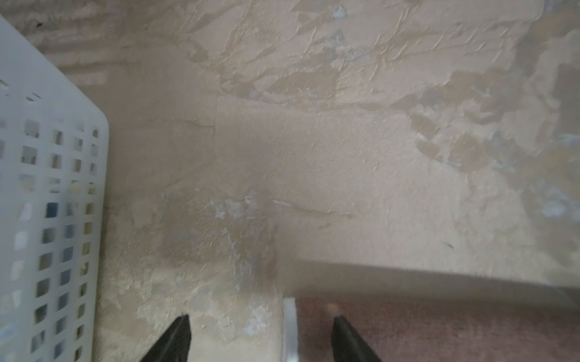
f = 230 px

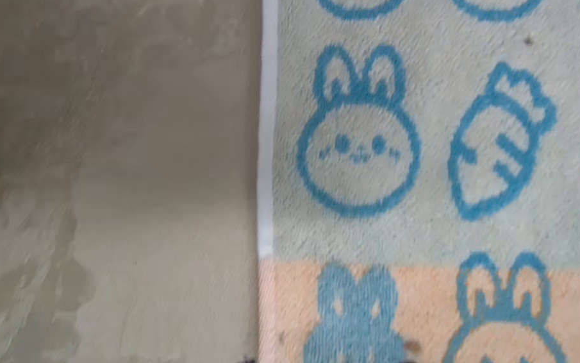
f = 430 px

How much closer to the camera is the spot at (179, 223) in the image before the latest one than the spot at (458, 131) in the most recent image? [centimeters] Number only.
4.1

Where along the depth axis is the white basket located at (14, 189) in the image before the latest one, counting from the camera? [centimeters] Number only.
7.5

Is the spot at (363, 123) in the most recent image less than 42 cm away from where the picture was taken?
Yes.

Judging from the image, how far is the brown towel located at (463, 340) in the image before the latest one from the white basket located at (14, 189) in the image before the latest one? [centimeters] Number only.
18.8

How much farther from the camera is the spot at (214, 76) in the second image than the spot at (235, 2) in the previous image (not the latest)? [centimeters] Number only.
3.8

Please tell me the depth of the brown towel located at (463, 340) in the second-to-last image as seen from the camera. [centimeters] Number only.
11.0

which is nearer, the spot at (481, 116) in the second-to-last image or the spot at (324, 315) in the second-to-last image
spot at (324, 315) in the second-to-last image

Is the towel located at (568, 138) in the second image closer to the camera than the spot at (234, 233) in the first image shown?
No.

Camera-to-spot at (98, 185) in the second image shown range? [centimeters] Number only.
19.4

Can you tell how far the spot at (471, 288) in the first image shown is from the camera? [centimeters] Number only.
12.8

